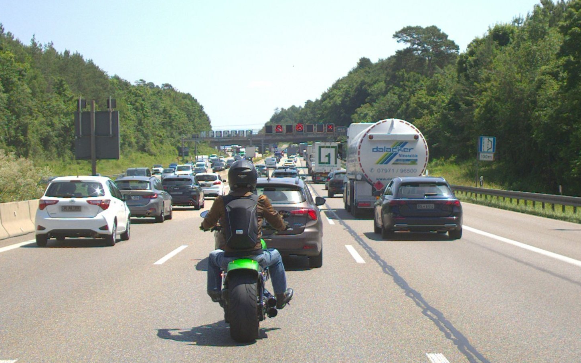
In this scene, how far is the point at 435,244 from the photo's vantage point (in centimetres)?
2934

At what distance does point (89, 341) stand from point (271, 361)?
206 cm

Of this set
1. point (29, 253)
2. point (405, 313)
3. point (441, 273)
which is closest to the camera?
point (405, 313)

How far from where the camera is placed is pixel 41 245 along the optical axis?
2893 centimetres

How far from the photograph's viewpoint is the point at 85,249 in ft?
90.0

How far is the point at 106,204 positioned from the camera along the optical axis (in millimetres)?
28488

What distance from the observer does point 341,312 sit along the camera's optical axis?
598 inches

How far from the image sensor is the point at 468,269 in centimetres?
2185

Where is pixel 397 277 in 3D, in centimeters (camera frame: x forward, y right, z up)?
(2016, 158, -140)

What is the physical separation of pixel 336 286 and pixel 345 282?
2.18 ft

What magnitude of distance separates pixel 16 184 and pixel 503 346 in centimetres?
2261

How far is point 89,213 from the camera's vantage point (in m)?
28.5

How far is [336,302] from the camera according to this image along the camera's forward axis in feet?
54.0

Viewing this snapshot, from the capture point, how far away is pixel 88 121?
56.6 metres

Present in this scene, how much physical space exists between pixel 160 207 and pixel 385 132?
8.52 meters

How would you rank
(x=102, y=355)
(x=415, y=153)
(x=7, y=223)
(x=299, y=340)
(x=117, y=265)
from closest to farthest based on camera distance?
(x=102, y=355) < (x=299, y=340) < (x=117, y=265) < (x=7, y=223) < (x=415, y=153)

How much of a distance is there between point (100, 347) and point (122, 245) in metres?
16.7

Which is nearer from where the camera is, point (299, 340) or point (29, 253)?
point (299, 340)

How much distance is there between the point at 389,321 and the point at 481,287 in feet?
15.3

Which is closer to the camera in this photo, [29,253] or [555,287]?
[555,287]

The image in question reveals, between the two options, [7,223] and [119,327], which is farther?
[7,223]

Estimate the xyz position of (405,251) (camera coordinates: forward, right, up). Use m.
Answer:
(26.74, 2.23, -1.35)

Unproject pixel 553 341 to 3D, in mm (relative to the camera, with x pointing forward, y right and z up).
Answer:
(12566, 2406, -1463)
